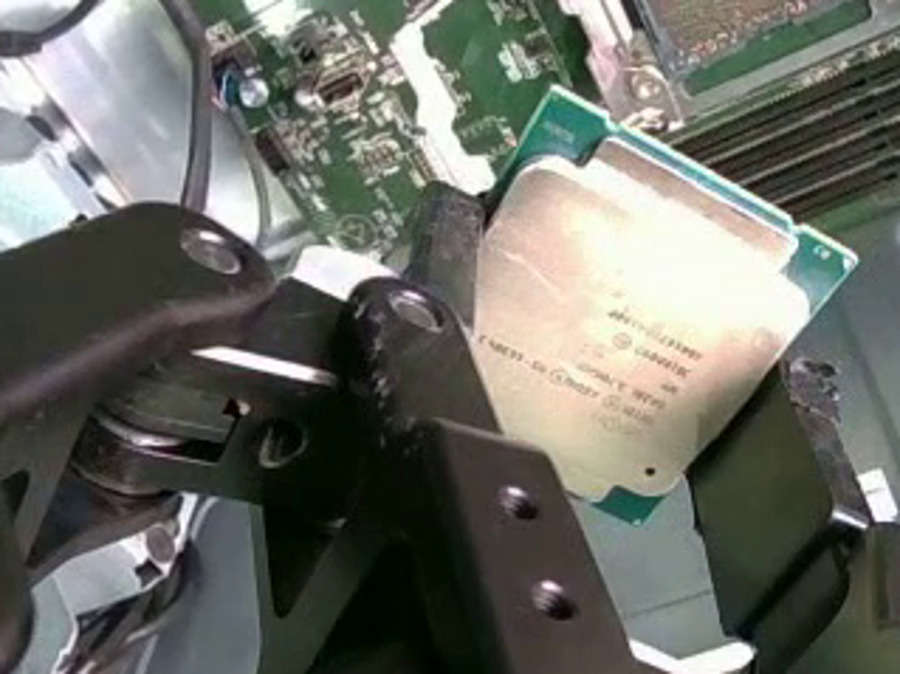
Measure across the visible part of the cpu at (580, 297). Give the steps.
Actual size ≈ 4.1 cm
Edges: (481, 241), (751, 394)
Size in pixels = sqrt((751 - 481)^2 + (394 - 241)^2) = 310 px
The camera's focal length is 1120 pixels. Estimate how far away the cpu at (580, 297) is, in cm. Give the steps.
Depth = focal length * actual size / size in pixels = 1120 * 4.1 / 310 = 14.8 cm
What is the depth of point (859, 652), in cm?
10.7
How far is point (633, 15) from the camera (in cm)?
29.4
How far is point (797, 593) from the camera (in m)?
0.13
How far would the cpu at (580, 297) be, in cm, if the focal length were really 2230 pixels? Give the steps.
Depth = focal length * actual size / size in pixels = 2230 * 4.1 / 310 = 29.5 cm
